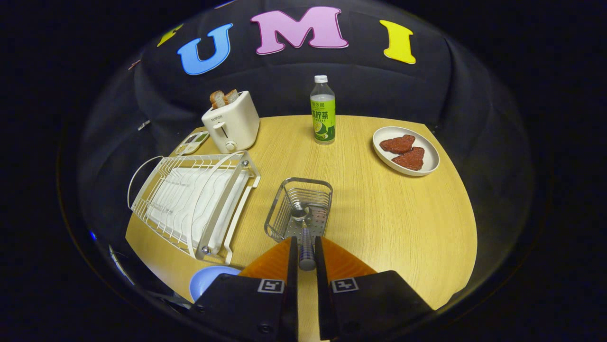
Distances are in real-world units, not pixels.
The spot at pixel (207,135) and the spot at pixel (287,69) sit about 459 millimetres from each other.
Measured from the camera, the spot at pixel (366,279) is 63 millimetres away.
The z-distance from the camera to the spot at pixel (232,210) is 282 millimetres.
When the spot at pixel (207,135) and the spot at pixel (378,83) are compared by camera distance, the farther is the spot at pixel (207,135).
The depth of the spot at pixel (202,223) is 273 millimetres.
The spot at pixel (273,266) sits 89 millimetres from the camera.
